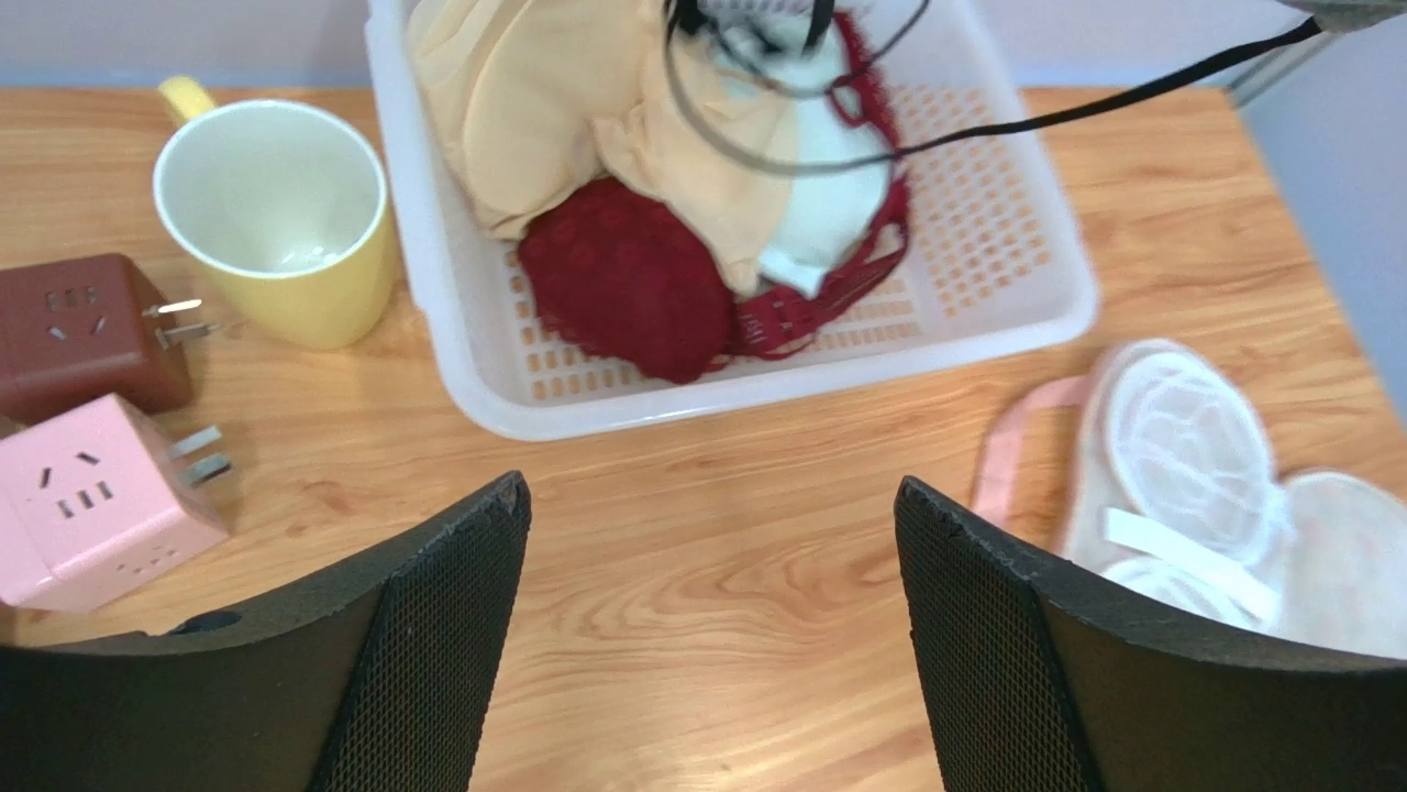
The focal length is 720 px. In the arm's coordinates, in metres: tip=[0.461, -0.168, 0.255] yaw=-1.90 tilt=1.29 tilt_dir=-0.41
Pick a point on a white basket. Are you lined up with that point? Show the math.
White basket: at (989, 295)
Going straight down, the gripper lands at: (573, 617)
Offset right in the picture: about 0.230 m
Offset up in the picture: about 0.196 m
Picture right, in the arm's axes = (cos(yaw), sin(yaw)) = (cos(-1.90), sin(-1.90)) = (-0.323, -0.946)
Picture up, in the arm's axes = (-sin(yaw), cos(yaw)) = (0.946, -0.323)
Move = offset right * picture right + offset up * picture up = 0.230 * (-0.323, -0.946) + 0.196 * (0.946, -0.323) = (0.111, -0.281) m
Goal = tip + move = (0.461, -0.168) + (0.111, -0.281) = (0.572, -0.449) m
Distance to move = sqrt(0.111^2 + (-0.281)^2) = 0.302 m
Lined up (within 0.02 m)? 0.302 >= 0.02, so no
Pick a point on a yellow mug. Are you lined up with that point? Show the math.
Yellow mug: at (266, 177)
Going straight down, the gripper lands at: (573, 617)
Offset right in the picture: about -0.161 m
Offset up in the picture: about 0.172 m
Picture right, in the arm's axes = (cos(yaw), sin(yaw)) = (cos(-1.90), sin(-1.90)) = (-0.323, -0.946)
Picture up, in the arm's axes = (-sin(yaw), cos(yaw)) = (0.946, -0.323)
Move = offset right * picture right + offset up * picture up = -0.161 * (-0.323, -0.946) + 0.172 * (0.946, -0.323) = (0.215, 0.097) m
Goal = tip + move = (0.461, -0.168) + (0.215, 0.097) = (0.676, -0.071) m
Distance to move = sqrt(0.215^2 + 0.097^2) = 0.236 m
Lined up (within 0.02 m)? 0.236 >= 0.02, so no
